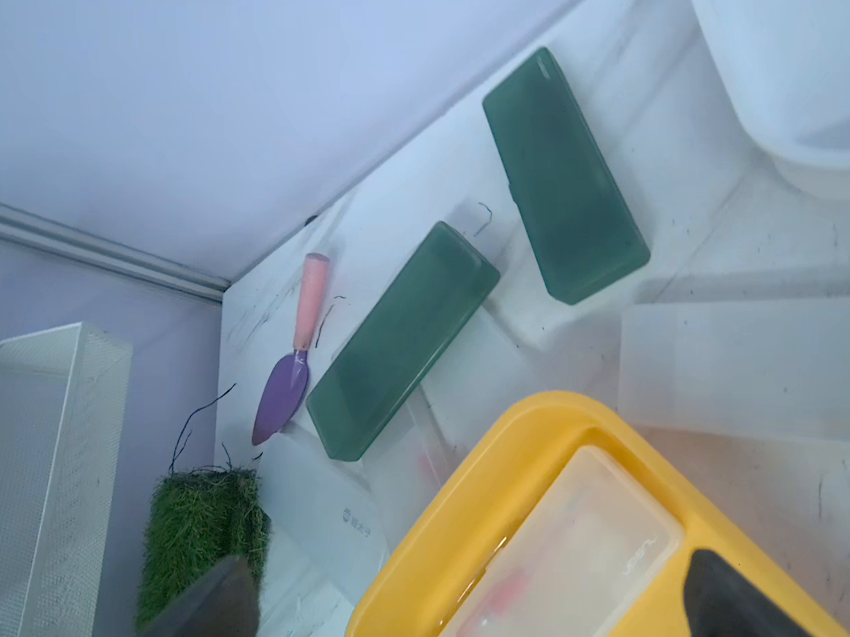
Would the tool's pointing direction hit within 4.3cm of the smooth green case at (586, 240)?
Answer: Nope.
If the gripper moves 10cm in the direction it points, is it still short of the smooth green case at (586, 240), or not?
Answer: Yep.
